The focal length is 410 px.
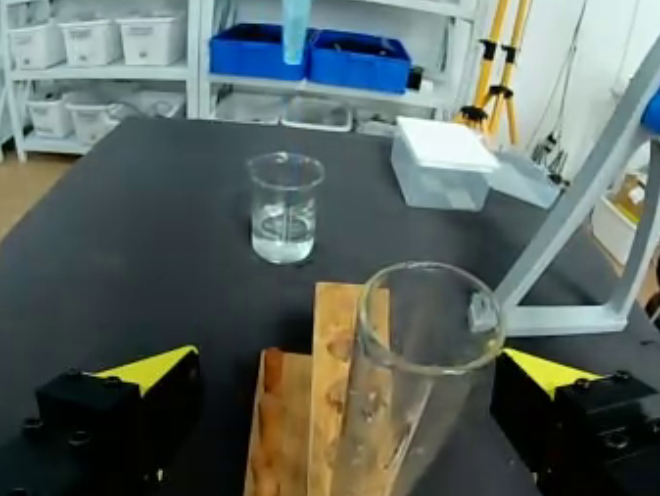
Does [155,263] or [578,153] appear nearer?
[155,263]

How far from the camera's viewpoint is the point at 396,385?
0.211 ft

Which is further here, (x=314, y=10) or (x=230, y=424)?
(x=314, y=10)

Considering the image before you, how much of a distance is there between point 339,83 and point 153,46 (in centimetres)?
87.0

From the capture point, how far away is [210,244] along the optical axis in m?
0.39

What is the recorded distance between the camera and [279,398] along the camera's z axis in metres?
0.24

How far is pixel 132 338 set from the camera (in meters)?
0.28

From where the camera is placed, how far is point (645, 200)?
0.850 ft

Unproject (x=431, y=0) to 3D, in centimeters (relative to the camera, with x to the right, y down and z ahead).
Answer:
(39.9, -97.5, 139.6)

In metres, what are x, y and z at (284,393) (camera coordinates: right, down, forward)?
(-0.028, 0.089, 0.242)

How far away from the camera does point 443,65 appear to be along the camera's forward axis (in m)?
2.02

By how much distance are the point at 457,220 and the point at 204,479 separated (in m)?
0.38

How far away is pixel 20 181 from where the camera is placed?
1.73 metres

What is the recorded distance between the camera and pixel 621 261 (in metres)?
1.74

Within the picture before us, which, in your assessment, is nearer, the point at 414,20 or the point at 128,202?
the point at 128,202

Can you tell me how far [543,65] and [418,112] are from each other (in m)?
0.86

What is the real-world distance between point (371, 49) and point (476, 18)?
1.959 feet
